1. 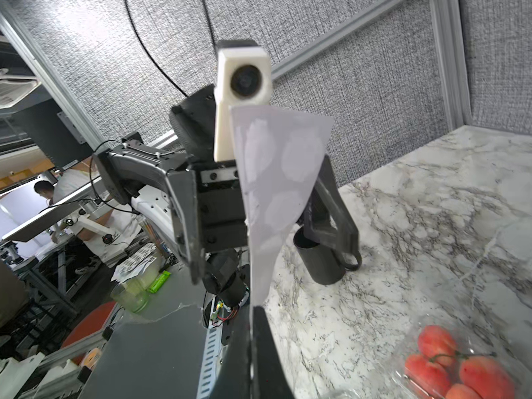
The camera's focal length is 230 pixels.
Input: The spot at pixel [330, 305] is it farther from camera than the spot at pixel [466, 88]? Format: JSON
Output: {"value": false}
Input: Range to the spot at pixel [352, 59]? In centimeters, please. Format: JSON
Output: {"value_cm": 69.5}
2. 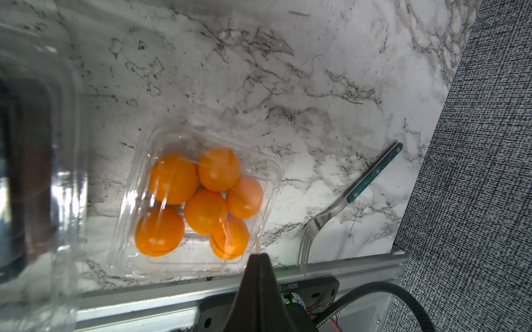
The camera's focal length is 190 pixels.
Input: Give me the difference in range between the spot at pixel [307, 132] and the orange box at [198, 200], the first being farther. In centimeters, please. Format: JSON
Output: {"value_cm": 5.9}
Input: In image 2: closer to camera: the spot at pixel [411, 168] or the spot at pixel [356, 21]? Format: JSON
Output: {"value": "spot at pixel [356, 21]"}
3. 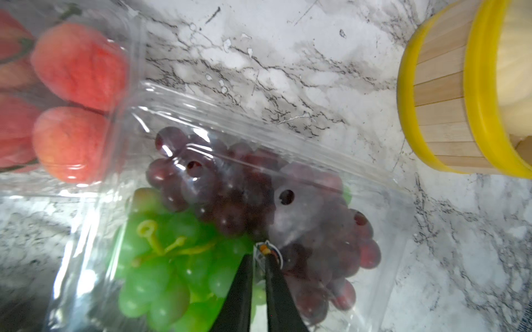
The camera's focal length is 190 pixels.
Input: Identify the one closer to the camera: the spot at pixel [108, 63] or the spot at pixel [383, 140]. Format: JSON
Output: {"value": "spot at pixel [108, 63]"}
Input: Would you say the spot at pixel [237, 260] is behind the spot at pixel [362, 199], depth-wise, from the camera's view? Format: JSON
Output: {"value": false}
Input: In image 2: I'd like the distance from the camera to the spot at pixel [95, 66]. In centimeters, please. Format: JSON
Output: {"value_cm": 11.9}
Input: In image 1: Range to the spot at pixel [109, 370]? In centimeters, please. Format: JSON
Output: {"value_cm": 59.2}
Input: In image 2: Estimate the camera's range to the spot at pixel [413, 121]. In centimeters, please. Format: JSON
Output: {"value_cm": 28.7}
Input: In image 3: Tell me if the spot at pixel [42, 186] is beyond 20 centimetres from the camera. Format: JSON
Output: {"value": false}
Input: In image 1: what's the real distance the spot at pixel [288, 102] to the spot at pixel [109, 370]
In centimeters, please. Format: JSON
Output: {"value_cm": 88.8}
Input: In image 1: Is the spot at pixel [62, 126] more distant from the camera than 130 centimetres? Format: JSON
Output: {"value": false}
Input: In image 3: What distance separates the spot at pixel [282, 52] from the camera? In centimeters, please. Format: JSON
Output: {"value_cm": 16.2}
